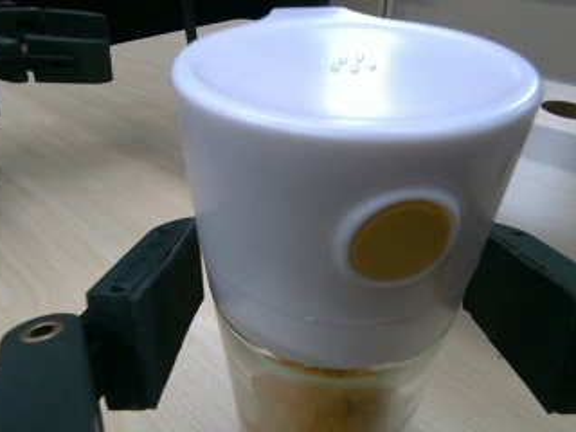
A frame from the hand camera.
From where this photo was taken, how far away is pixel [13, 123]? The depth is 44.2 centimetres.
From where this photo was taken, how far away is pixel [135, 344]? The depth is 7.0 centimetres.
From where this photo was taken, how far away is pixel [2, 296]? The depth is 25.2 centimetres.
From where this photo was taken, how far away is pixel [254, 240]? The depth is 6.6 centimetres.
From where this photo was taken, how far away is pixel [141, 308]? The depth is 7.0 centimetres.
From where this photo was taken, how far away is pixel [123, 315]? The depth is 6.9 centimetres.
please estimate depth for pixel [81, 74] 34.3 centimetres.
